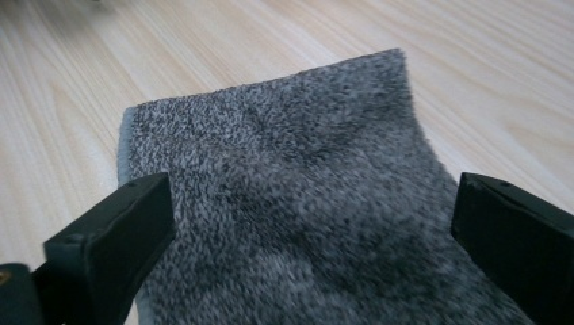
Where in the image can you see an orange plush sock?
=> not found
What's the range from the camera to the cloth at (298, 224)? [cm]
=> ~11.7 cm
